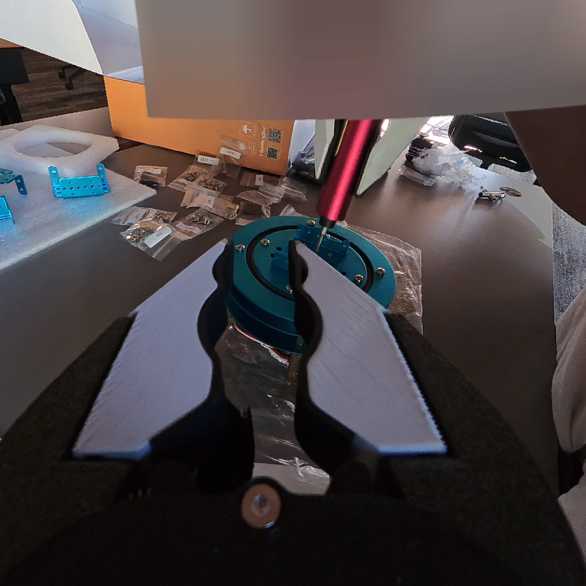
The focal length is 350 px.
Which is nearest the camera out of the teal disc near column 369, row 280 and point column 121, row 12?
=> The teal disc near column 369, row 280
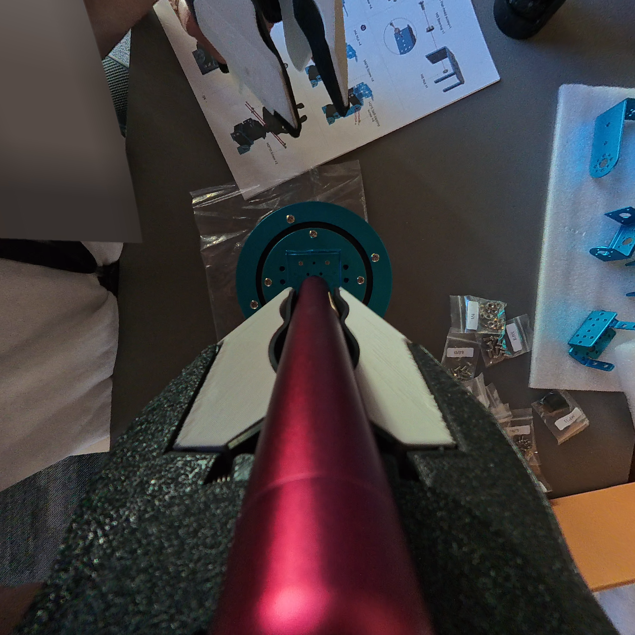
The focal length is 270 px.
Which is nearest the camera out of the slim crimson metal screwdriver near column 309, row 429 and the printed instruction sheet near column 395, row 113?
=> The slim crimson metal screwdriver
